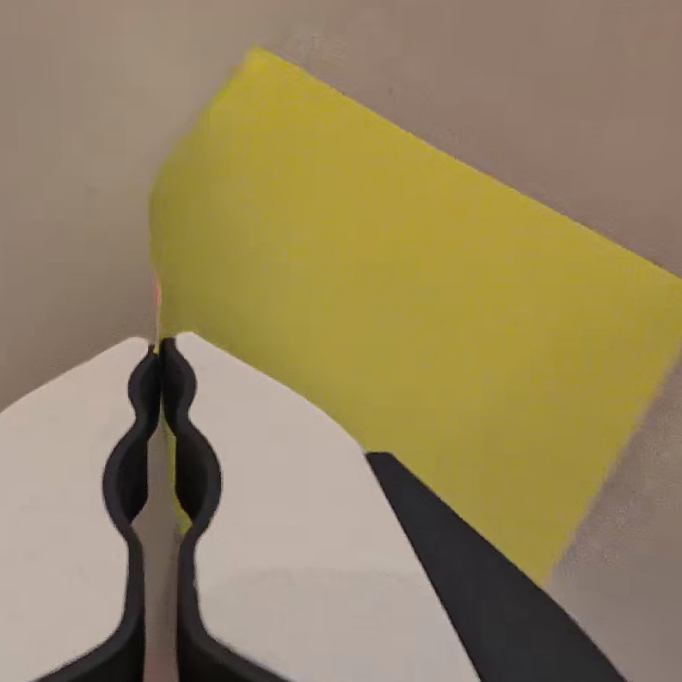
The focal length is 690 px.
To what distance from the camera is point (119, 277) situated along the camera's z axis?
21.4cm

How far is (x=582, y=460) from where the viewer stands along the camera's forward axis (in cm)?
22.8

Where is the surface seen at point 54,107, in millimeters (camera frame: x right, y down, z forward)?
(-94, -76, 216)

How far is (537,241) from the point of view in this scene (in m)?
0.231

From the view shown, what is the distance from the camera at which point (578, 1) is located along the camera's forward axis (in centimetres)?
23.8

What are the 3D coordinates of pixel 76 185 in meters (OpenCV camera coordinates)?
(-0.086, -0.051, 0.215)

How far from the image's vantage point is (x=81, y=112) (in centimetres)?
21.7

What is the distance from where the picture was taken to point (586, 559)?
0.226 meters

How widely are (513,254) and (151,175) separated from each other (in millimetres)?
113

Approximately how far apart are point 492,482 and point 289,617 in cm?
16.1

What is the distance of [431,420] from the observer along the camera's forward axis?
223mm

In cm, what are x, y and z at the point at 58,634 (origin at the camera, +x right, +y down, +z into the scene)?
(-2.8, 3.0, 6.3)

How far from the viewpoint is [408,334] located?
22.4 cm

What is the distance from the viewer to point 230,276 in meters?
0.219
